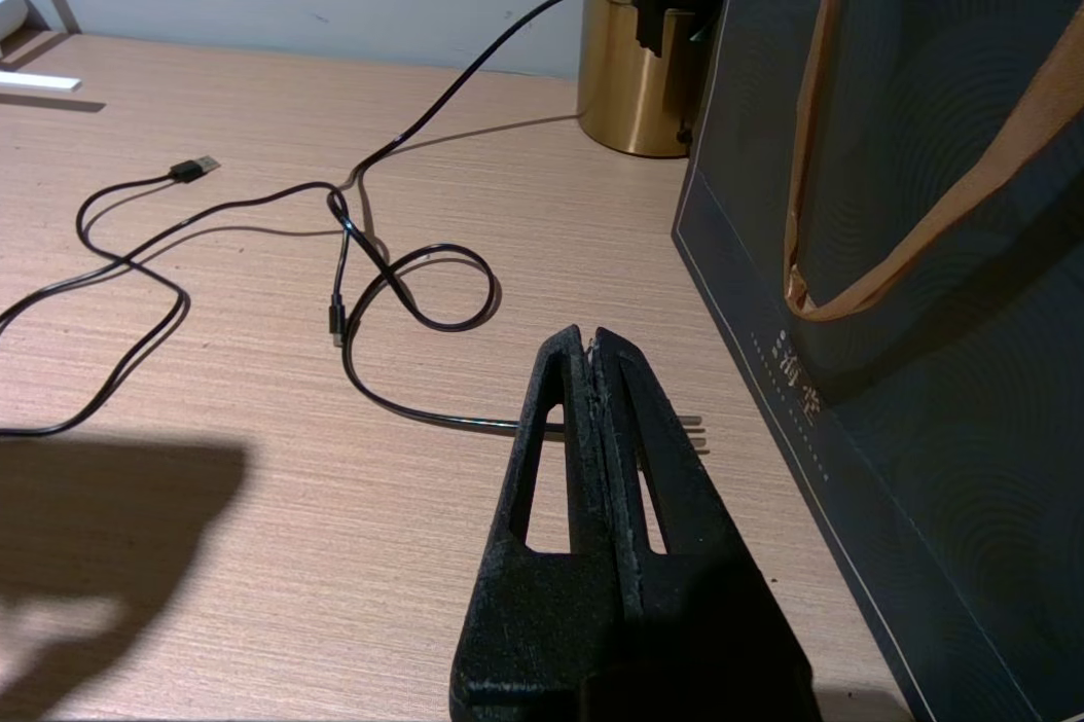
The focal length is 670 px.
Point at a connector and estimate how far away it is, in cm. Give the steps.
Location: (335, 304)
Edge pixels: (337, 295), (337, 347)
Apparent size = 347 - 295 = 52 px
Actual size ≈ 3.0 cm
Distance from the camera = focal length × actual size / apparent size = 670 × 3.0 / 52 = 38.7 cm
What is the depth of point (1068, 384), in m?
0.184
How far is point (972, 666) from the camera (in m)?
0.236
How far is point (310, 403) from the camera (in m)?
0.351
